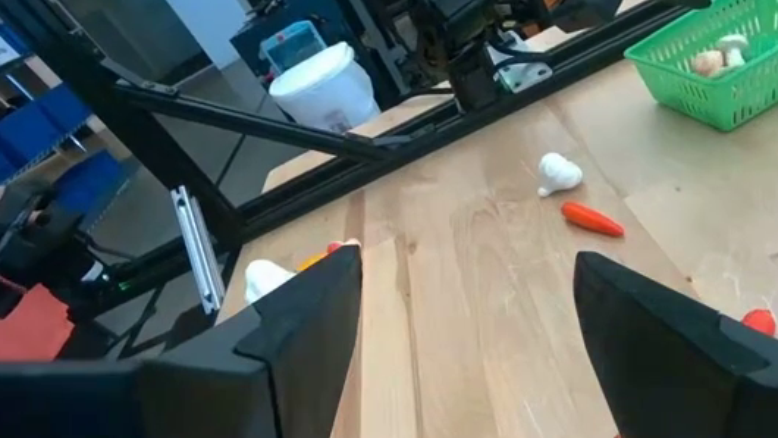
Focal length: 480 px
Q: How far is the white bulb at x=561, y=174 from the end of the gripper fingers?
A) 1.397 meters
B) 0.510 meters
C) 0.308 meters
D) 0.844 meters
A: C
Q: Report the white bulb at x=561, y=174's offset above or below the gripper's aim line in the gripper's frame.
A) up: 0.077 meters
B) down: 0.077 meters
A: B
